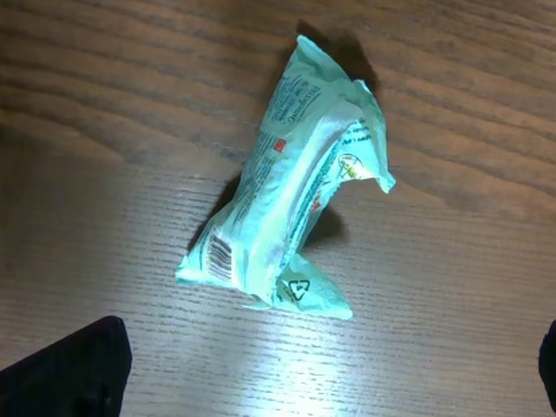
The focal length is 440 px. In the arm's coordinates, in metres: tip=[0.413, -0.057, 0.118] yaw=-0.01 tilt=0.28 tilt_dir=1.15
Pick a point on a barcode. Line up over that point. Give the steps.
Barcode: pixel (217, 247)
Going straight down, the gripper lands at: (306, 234)
Offset right in the picture: about -0.037 m
Offset up in the picture: about -0.008 m
Picture right, in the arm's axes = (cos(yaw), sin(yaw)) = (cos(-0.01), sin(-0.01)) = (1.000, -0.010)
Picture up, in the arm's axes = (-sin(yaw), cos(yaw)) = (0.010, 1.000)
Move = offset right * picture right + offset up * picture up = -0.037 * (1.000, -0.010) + (-0.008) * (0.010, 1.000) = (-0.037, -0.008) m
Goal = tip + move = (0.413, -0.057) + (-0.037, -0.008) = (0.376, -0.065) m
Distance to move = sqrt((-0.037)^2 + (-0.008)^2) = 0.038 m
Lined up before the move (within 0.02 m)? 0.038 >= 0.02, so no
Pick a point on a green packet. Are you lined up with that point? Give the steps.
Green packet: pixel (321, 138)
Going straight down, the gripper lands at: (306, 234)
Offset right in the picture: about 0.006 m
Offset up in the picture: about 0.038 m
Picture right, in the arm's axes = (cos(yaw), sin(yaw)) = (cos(-0.01), sin(-0.01)) = (1.000, -0.010)
Picture up, in the arm's axes = (-sin(yaw), cos(yaw)) = (0.010, 1.000)
Move = offset right * picture right + offset up * picture up = 0.006 * (1.000, -0.010) + 0.038 * (0.010, 1.000) = (0.006, 0.038) m
Goal = tip + move = (0.413, -0.057) + (0.006, 0.038) = (0.419, -0.019) m
Distance to move = sqrt(0.006^2 + 0.038^2) = 0.038 m
Lined up (within 0.02 m)? 0.038 >= 0.02, so no
